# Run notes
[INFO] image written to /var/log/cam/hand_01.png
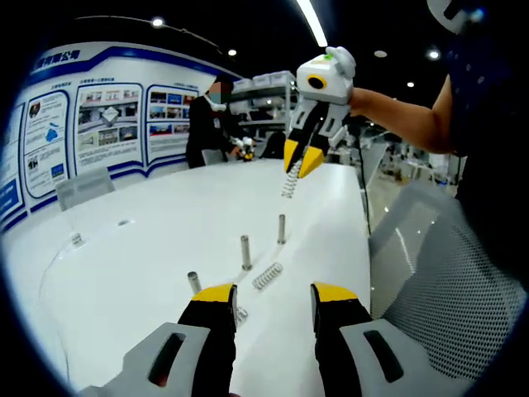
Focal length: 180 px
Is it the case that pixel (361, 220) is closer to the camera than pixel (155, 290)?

nope

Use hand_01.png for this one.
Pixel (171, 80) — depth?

69.8 in

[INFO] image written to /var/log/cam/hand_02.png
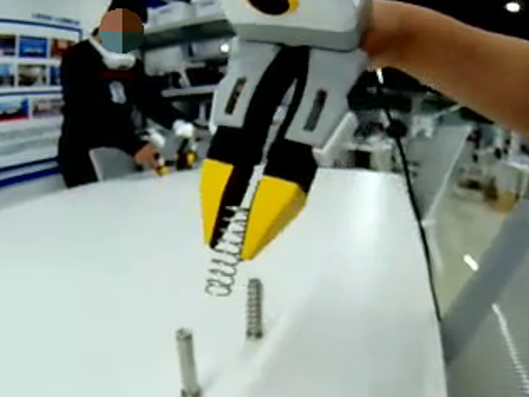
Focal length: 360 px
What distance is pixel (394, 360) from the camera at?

10.9 in

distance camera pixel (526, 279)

9.8 in

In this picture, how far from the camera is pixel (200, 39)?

116.0 in

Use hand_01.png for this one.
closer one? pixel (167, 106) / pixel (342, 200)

pixel (342, 200)

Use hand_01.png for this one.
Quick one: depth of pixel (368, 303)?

7.2 in

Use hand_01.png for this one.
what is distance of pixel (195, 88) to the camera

87.4 in

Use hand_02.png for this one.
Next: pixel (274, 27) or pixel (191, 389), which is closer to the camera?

pixel (274, 27)

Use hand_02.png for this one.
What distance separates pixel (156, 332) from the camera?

12.5 in

